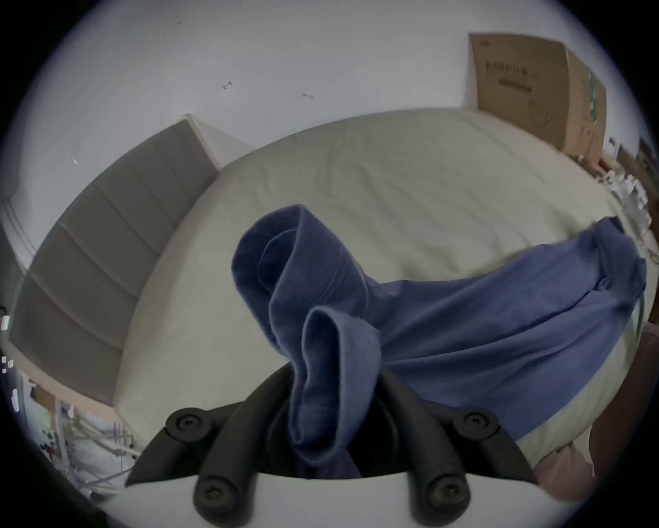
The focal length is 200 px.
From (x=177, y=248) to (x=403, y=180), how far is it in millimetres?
583

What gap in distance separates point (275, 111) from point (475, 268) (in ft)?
3.290

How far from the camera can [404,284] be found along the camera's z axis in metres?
0.183

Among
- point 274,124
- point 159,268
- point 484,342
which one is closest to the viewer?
point 484,342

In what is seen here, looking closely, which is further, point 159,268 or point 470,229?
point 159,268

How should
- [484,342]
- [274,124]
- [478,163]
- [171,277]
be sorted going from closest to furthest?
[484,342]
[478,163]
[171,277]
[274,124]

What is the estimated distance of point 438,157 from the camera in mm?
332

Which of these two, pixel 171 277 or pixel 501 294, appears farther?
pixel 171 277

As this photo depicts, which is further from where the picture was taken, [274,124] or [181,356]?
[274,124]

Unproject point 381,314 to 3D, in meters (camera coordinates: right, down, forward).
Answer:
(0.046, 0.043, 0.164)

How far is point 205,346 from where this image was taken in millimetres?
221

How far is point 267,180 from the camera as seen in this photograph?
48.1cm

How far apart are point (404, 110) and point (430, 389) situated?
3.355 feet

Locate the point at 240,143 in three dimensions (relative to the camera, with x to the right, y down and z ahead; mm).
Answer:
(-464, -628, 819)

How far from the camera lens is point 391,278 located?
20.5 centimetres

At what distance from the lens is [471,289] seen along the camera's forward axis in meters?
0.154

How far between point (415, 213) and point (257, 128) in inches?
36.67

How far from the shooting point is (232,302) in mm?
254

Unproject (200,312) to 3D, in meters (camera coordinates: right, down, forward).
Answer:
(-0.207, 0.076, 0.263)

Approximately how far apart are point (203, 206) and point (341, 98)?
2.507ft

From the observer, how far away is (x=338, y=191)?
33.6cm

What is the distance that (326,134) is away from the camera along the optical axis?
0.637 meters

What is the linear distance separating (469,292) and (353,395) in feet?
0.501
